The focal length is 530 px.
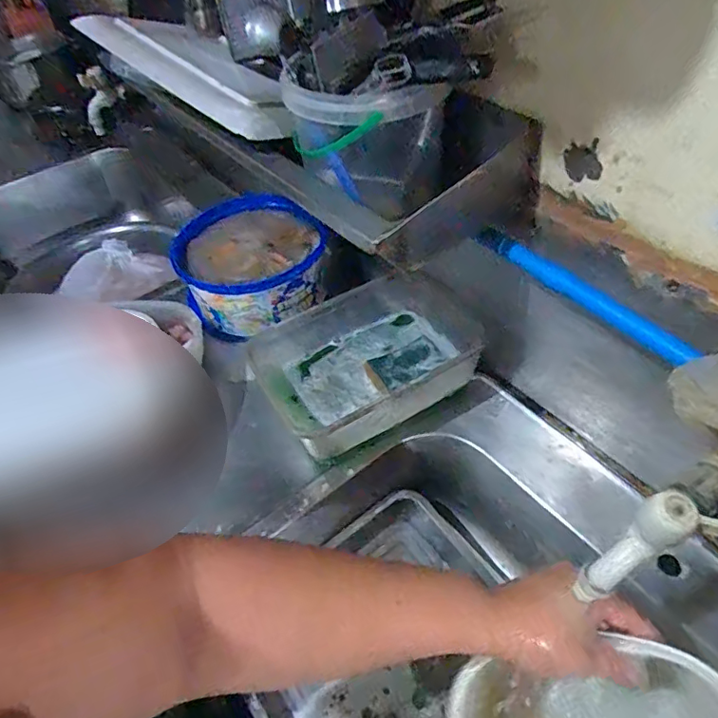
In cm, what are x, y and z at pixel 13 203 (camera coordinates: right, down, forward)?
(-68.4, -30.8, 105.5)

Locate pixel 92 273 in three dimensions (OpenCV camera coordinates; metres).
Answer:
(-0.520, -0.168, 1.040)

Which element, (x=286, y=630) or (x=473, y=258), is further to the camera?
(x=473, y=258)

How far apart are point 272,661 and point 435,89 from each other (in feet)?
1.49

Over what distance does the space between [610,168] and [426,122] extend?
163mm

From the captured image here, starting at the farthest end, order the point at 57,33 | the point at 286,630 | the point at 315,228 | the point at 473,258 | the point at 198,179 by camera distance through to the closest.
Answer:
the point at 198,179
the point at 57,33
the point at 315,228
the point at 473,258
the point at 286,630

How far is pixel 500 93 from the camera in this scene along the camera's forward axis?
1.554 ft

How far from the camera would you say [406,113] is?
465 mm

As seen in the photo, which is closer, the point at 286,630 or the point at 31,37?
the point at 286,630

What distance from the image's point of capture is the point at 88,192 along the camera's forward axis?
109.9 centimetres

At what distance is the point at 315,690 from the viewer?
0.62 m

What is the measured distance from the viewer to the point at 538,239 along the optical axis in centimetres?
52.7

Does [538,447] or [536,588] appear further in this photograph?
[538,447]

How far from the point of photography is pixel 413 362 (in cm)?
68.1

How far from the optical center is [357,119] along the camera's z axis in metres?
0.46

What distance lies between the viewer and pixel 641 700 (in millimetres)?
539

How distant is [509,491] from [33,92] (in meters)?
1.20

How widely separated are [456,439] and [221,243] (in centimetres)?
43.1

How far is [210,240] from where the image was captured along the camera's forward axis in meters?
0.79

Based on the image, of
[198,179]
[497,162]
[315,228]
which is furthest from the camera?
[198,179]

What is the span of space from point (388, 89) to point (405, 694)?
62.4 cm

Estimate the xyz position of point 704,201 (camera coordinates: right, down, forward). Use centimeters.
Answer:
(26.2, -11.9, 40.4)

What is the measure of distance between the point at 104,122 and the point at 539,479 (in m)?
0.90
